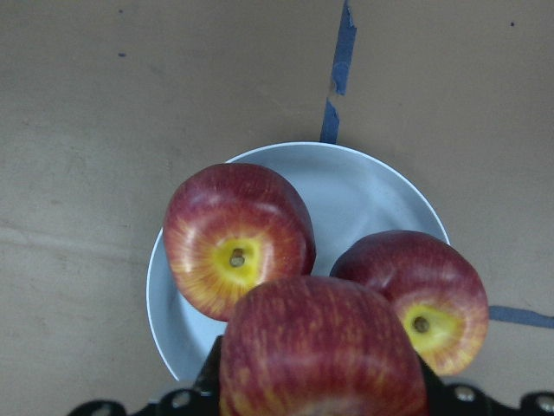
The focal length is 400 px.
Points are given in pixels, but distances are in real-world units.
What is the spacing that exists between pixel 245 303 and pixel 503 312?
19.8cm

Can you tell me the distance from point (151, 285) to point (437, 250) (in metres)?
0.158

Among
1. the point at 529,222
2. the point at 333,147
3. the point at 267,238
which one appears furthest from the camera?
the point at 529,222

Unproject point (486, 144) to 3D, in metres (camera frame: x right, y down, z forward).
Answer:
(0.126, -0.039, 0.243)

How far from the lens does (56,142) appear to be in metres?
0.239

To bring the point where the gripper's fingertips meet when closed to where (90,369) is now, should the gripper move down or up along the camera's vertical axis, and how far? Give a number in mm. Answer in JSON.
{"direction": "down", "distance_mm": 48}

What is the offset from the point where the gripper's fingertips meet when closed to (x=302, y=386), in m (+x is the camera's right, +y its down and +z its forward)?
(-0.005, -0.007, -0.045)

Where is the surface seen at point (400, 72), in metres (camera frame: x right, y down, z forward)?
(0.072, -0.080, 0.236)

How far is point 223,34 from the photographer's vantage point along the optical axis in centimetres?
23.1

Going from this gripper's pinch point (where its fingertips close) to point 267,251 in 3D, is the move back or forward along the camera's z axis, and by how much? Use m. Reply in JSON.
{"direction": "forward", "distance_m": 0.020}

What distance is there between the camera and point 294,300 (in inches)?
5.46

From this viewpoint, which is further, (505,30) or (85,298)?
(85,298)

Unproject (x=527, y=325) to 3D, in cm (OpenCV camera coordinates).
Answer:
(16.4, 7.6, 26.4)

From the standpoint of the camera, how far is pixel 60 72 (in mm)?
233

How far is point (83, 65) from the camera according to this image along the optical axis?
0.763 feet

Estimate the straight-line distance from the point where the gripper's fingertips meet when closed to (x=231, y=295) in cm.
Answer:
4.4

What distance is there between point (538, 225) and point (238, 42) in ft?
0.709

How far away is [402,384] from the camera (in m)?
0.113

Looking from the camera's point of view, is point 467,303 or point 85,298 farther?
point 85,298

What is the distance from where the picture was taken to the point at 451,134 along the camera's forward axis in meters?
0.242

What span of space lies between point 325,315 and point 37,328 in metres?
0.217

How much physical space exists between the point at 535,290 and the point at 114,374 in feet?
0.921

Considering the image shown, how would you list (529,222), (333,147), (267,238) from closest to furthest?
(267,238) < (333,147) < (529,222)

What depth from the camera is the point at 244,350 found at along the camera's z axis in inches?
4.97

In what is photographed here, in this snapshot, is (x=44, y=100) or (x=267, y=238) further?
(x=44, y=100)

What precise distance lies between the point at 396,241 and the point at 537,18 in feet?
0.523

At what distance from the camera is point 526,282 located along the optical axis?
0.258 m
